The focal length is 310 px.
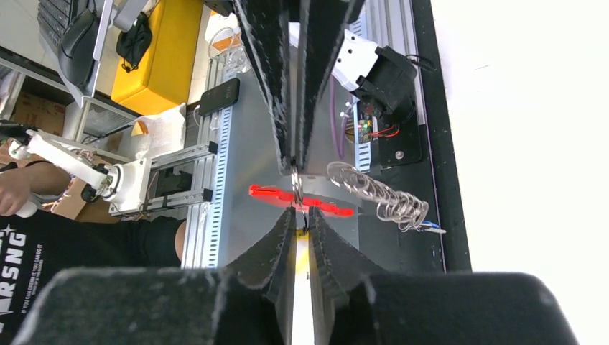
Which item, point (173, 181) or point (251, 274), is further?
point (173, 181)

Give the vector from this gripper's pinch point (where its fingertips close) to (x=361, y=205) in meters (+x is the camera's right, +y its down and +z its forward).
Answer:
(0.098, 0.034, 0.380)

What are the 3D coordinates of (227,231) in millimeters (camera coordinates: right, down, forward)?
(-174, 125, 691)

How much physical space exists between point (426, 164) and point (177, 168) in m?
0.655

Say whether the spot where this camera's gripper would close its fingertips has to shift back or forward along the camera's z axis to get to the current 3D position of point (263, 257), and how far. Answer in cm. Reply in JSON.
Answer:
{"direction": "back", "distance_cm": 6.4}

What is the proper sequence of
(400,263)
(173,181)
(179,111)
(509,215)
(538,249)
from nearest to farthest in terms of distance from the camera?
(538,249) → (509,215) → (400,263) → (173,181) → (179,111)

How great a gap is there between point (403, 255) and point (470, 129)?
0.718ft

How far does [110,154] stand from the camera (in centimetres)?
222.2

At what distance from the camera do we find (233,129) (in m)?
0.772

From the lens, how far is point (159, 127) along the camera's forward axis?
2.346m

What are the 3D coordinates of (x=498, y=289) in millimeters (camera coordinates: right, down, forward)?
(20, 12, 32)

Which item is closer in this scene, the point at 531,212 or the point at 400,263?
the point at 531,212

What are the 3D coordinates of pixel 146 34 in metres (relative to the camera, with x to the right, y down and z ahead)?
(-1.092, -0.967, 2.110)

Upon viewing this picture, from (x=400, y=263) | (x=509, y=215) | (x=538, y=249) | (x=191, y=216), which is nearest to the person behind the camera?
(x=538, y=249)

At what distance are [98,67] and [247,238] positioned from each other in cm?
40.0

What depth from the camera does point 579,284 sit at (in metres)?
0.359

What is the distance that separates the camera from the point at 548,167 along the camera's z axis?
15.96 inches

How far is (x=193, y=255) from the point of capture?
2.380ft

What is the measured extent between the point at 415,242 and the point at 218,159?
506 millimetres

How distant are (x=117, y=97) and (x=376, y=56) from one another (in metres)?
2.236

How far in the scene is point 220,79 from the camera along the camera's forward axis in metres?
0.863

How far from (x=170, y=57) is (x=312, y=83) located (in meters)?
2.429

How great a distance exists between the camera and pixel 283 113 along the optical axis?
127 millimetres

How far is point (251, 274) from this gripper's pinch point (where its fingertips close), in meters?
0.077

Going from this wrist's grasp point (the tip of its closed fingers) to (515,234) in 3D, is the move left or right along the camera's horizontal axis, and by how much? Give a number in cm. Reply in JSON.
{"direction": "right", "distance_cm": 27.8}

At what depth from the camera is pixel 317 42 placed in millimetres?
111

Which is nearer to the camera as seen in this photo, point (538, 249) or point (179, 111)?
point (538, 249)
